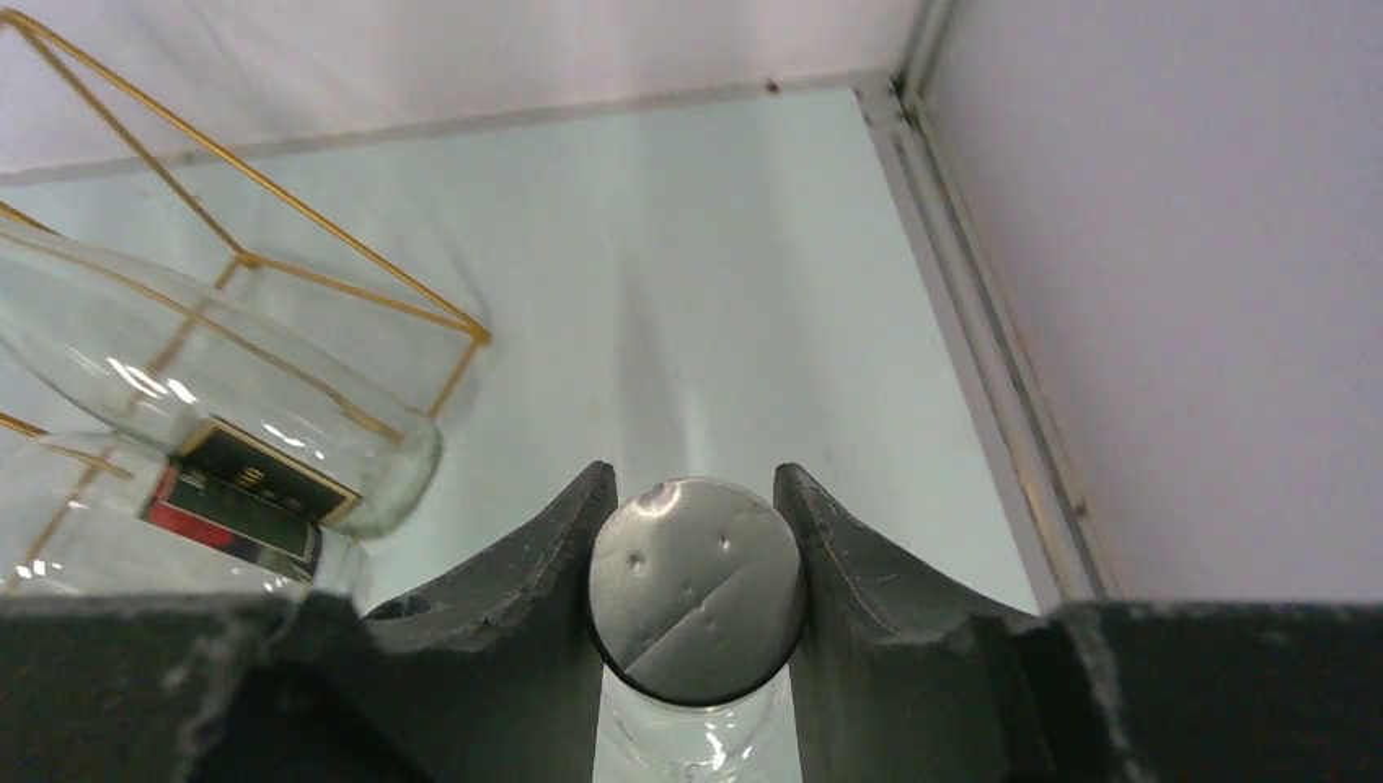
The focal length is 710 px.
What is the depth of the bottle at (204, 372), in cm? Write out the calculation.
Real size ≈ 8.2 cm
Opposite edges: (166, 452), (238, 302)
Apparent size = √((238 - 166)² + (452 - 302)²) = 166 px
Distance from the camera = focal length × real size / apparent size = 710 × 8.2 / 166 = 35.1 cm
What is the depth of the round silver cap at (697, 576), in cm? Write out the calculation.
Real size ≈ 3.2 cm
Opposite edges: (697, 478), (697, 705)
Apparent size = 705 - 478 = 227 px
Distance from the camera = focal length × real size / apparent size = 710 × 3.2 / 227 = 10.0 cm
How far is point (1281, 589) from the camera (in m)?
0.352
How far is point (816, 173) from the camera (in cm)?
56.7
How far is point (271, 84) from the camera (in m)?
0.539
